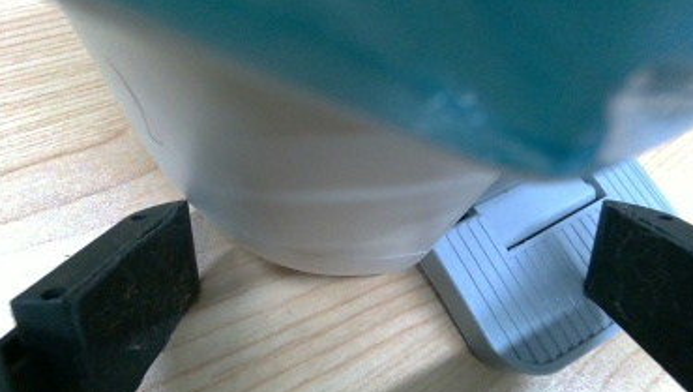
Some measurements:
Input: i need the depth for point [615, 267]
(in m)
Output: It's 0.081 metres away.
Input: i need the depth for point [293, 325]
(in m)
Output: It's 0.097 metres away.
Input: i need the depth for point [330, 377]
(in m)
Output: It's 0.092 metres away.
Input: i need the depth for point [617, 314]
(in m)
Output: It's 0.081 metres away.
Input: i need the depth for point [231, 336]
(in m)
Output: It's 0.094 metres away.
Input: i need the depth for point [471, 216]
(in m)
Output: It's 0.102 metres away.
